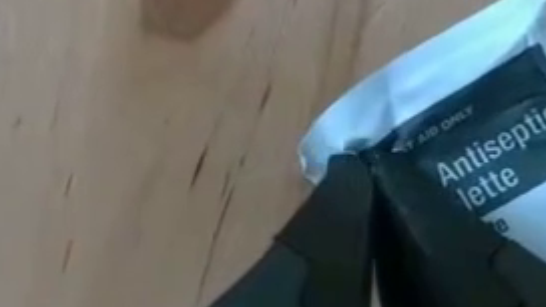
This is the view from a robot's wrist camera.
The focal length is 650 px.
Compute the depth of point (450, 285) in camera coordinates. Use inches. Return JSON. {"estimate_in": 2.6}
What is the depth value of point (386, 251)? Use inches. Return JSON. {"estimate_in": 3.5}
What distance separates point (468, 57) from the camera? Use inches. Return JSON. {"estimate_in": 4.0}
